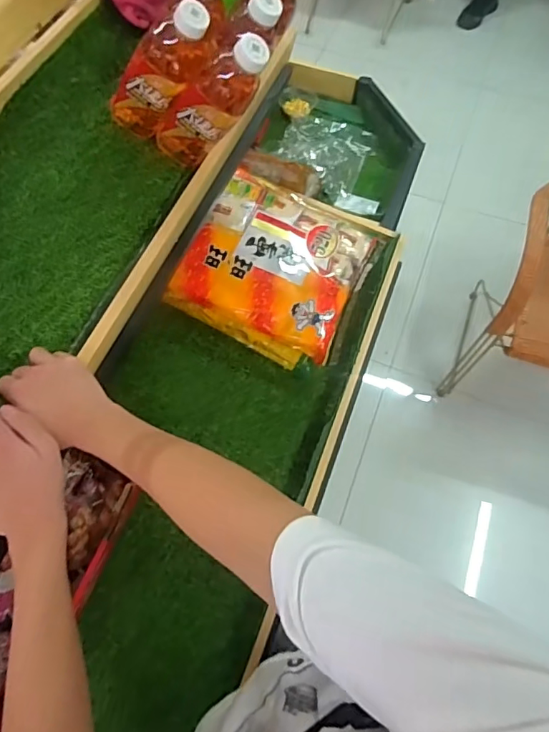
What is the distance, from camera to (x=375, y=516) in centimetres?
151.0

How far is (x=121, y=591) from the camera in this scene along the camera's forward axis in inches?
32.66

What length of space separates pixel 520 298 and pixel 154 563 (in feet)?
3.27

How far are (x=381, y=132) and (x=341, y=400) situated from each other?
80.5 cm

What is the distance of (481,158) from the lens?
210.0 centimetres

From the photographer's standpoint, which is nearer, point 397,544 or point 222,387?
point 222,387

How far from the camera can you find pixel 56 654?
1.461ft

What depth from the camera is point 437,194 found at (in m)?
2.03

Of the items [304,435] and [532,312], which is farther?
[532,312]

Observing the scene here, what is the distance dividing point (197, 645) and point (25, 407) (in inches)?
19.88

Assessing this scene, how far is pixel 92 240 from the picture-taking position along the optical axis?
2.155ft

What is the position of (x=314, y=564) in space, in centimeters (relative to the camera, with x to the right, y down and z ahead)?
(2.4, 12.2, 32.9)

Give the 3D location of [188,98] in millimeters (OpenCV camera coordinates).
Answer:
(-112, -348, 626)

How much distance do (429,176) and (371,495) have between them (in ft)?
4.30

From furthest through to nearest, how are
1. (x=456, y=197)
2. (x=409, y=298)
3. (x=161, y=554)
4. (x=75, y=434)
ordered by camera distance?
1. (x=456, y=197)
2. (x=409, y=298)
3. (x=161, y=554)
4. (x=75, y=434)

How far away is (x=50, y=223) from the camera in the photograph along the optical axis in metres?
0.65

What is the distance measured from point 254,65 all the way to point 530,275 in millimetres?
896

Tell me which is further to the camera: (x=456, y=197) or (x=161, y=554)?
(x=456, y=197)

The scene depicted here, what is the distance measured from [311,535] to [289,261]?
0.74 meters

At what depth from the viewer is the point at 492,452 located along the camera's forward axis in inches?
69.92

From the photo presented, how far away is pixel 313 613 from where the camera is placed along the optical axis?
0.32 meters

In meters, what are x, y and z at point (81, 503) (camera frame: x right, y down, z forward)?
(-0.325, 0.228, 0.851)

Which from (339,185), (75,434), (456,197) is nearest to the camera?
(75,434)
